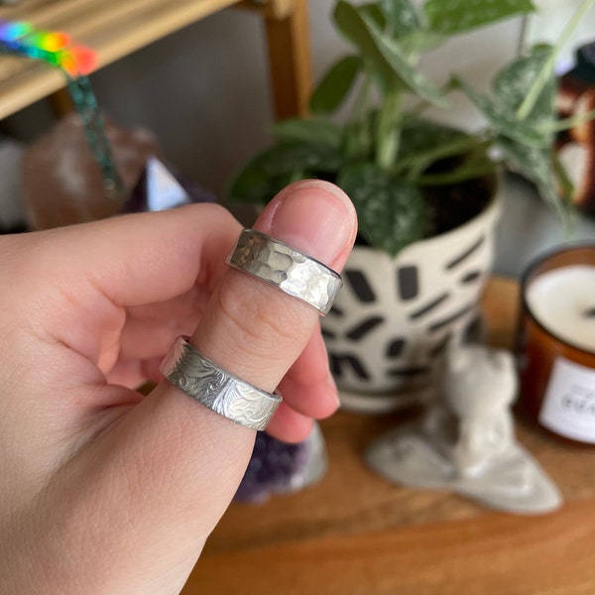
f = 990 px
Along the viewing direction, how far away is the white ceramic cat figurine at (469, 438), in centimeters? 47.3 centimeters
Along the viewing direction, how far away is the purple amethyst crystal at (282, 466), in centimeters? 47.7 centimeters
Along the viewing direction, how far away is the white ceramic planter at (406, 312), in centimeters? 48.3 centimeters
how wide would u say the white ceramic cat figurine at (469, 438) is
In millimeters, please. 83 millimeters
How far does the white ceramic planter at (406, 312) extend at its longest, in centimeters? 12.6 centimeters
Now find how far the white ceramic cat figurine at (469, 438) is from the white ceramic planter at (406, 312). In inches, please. 2.7 inches
